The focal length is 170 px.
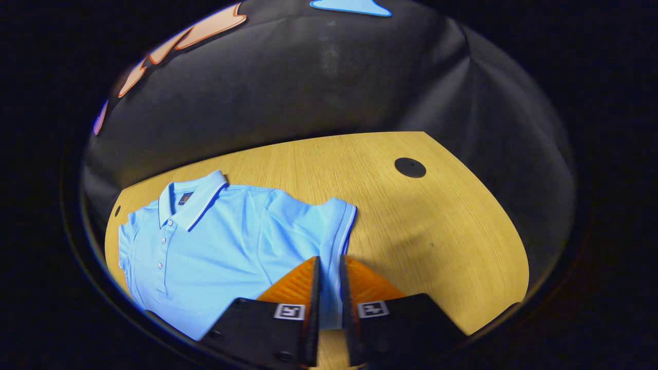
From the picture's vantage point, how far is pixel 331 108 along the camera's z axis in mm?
298

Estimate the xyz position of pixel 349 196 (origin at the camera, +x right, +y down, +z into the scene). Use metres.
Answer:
(0.026, 0.010, 0.213)

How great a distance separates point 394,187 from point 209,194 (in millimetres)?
278

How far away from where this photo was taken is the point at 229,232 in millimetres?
172

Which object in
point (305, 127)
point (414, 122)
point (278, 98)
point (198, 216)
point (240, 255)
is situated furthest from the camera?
point (414, 122)

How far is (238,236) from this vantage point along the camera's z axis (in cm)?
16.8

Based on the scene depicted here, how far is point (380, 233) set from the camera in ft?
0.561

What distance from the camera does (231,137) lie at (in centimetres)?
28.3

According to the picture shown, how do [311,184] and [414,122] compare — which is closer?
[311,184]

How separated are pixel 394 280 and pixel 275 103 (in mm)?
353

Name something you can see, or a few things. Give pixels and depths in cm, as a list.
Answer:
- shirt (216, 246): 15.4 cm
- table (436, 226): 17.1 cm

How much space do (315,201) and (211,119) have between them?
27.9cm

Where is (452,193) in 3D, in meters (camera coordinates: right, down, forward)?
(0.196, 0.009, 0.208)

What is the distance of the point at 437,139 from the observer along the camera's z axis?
451mm

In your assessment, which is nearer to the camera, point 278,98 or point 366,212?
point 366,212

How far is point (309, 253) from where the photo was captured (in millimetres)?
154

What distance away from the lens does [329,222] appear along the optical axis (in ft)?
0.582

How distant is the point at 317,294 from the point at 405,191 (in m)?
0.190
